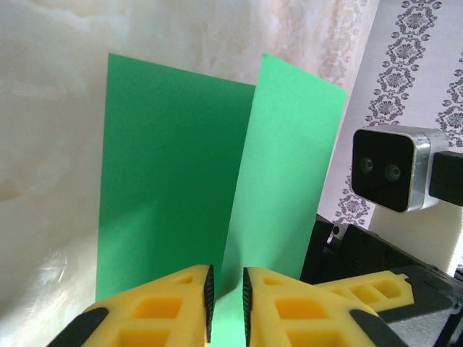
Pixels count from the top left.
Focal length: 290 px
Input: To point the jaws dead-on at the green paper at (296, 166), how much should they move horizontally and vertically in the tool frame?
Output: About 0.026 m to the right and 0.027 m up.
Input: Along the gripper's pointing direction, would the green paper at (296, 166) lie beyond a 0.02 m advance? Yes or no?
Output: yes
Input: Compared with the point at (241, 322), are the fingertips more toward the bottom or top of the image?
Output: The fingertips are nearer the top of the image than the point at (241, 322).
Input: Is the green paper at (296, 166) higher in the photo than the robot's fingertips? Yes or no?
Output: Yes.
